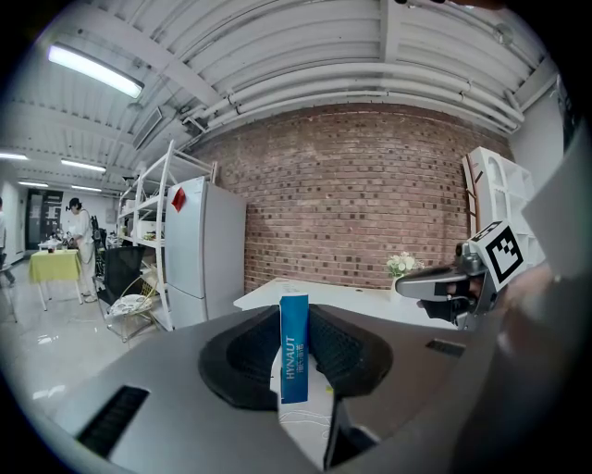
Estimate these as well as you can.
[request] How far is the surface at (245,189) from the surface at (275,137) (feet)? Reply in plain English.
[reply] The real-world distance between the surface at (245,189) and the surface at (275,137) is approximately 2.2 ft.
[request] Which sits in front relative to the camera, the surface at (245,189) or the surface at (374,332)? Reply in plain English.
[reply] Comparing the surface at (245,189) and the surface at (374,332), the smaller distance from the camera belongs to the surface at (374,332).
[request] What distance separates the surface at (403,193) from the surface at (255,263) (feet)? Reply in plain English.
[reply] In the real scene, the surface at (403,193) and the surface at (255,263) are separated by 5.1 ft, point to point.
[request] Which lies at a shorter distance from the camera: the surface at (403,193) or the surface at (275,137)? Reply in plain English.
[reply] Of the surface at (403,193) and the surface at (275,137), the one in front from the camera's view is the surface at (403,193).
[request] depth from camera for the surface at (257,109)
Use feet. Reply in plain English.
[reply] From the viewpoint of this photo, the surface at (257,109) is 4.0 ft away.
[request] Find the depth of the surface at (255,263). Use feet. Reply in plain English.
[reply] The surface at (255,263) is at a depth of 4.7 ft.
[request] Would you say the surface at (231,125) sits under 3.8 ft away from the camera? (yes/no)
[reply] no
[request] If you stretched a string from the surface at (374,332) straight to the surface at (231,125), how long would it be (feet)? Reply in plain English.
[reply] Between the surface at (374,332) and the surface at (231,125), the distance is 8.0 ft.
